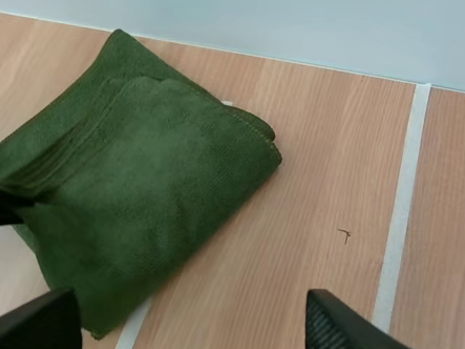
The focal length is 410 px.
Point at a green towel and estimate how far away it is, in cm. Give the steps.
Location: (135, 165)
Endpoints: (36, 253), (208, 93)
Apparent size = √((208 - 36)² + (253 - 93)²) = 235 px
Actual size ≈ 17.8 cm
Distance from the camera = focal length · actual size / apparent size = 410 · 17.8 / 235 = 31.1 cm
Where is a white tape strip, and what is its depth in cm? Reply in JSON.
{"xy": [387, 286], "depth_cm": 28.5}
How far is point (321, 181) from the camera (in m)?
0.325
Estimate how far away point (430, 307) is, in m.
0.276
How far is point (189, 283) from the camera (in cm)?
30.1
